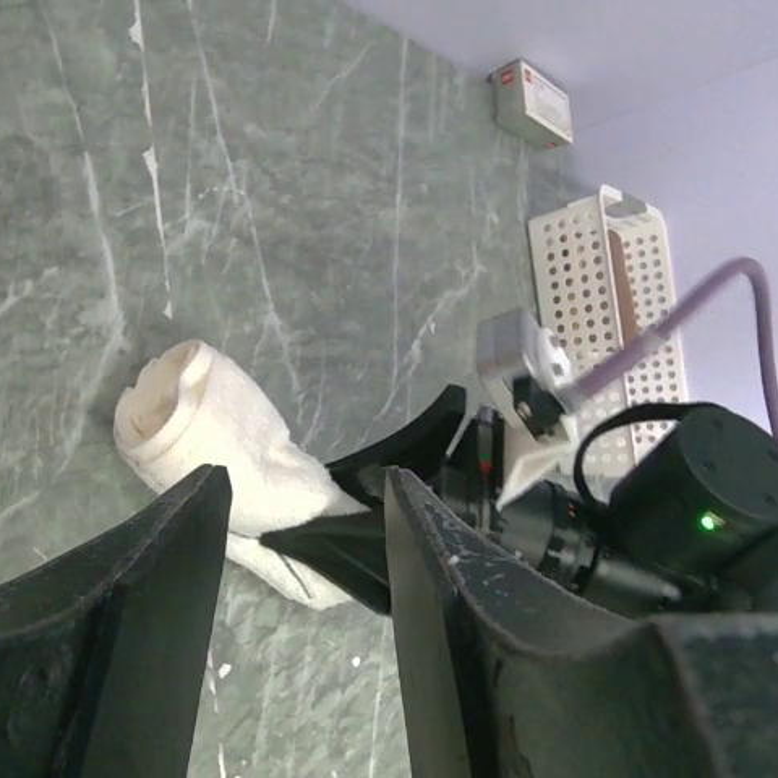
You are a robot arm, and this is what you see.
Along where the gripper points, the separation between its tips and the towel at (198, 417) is 11.2 cm.
